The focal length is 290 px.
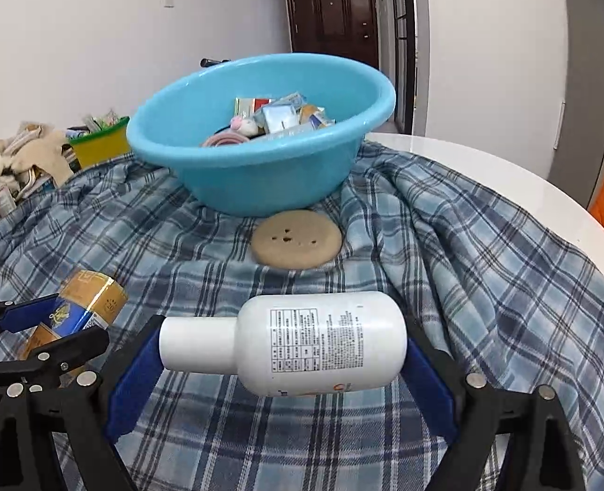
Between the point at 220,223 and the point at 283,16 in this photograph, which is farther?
the point at 283,16

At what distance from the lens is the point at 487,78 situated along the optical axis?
1115mm

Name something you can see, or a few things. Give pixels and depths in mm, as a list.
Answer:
- white round worktop (515,188): 361 mm
- white plastic bottle (304,343): 89 mm

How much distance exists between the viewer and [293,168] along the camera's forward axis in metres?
0.24

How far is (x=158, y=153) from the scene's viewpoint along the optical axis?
205mm

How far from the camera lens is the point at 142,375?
8.0 cm

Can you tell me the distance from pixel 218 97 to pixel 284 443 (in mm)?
438

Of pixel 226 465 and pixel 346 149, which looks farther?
pixel 346 149

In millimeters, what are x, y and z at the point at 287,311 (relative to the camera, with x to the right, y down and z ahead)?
(-5, 22, 96)

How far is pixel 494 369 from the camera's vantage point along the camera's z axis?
0.447 ft

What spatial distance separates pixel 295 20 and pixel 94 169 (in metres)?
3.97

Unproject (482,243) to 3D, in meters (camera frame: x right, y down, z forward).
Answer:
(0.179, -0.001, 0.245)

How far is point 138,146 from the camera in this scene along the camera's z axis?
219mm

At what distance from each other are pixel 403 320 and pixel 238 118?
12.83 inches

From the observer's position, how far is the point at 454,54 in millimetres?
1089

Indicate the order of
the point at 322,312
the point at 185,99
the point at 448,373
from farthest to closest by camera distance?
the point at 185,99
the point at 322,312
the point at 448,373

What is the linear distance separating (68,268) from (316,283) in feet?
0.90

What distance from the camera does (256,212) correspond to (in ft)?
0.96
